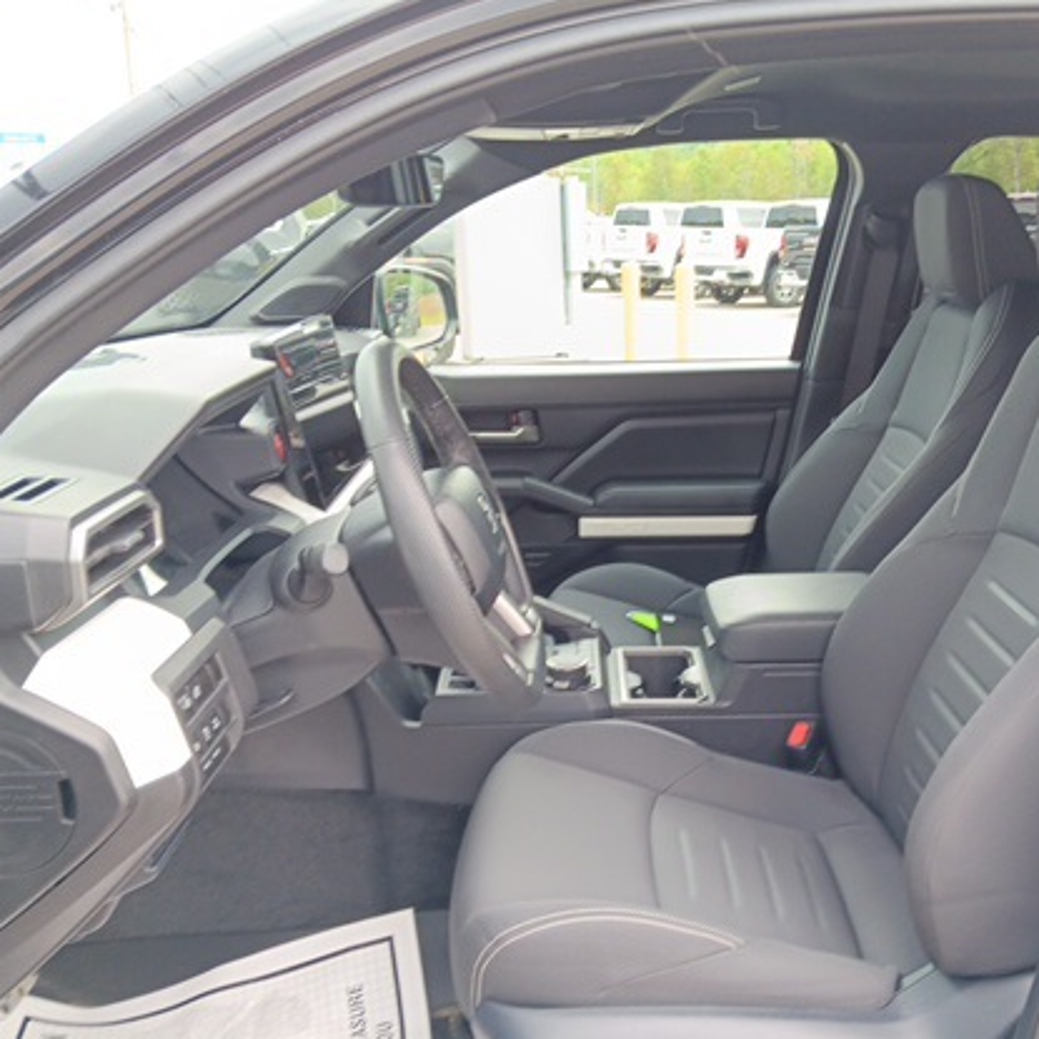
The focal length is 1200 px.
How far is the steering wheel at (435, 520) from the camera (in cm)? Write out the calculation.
Opposite edges: (382, 337), (512, 701)
Real size ≈ 37.5 cm
Size in the image = √((512 - 382)² + (701 - 337)²) = 387 px
Depth = focal length × real size / size in the image = 1200 × 37.5 / 387 = 116.3 cm
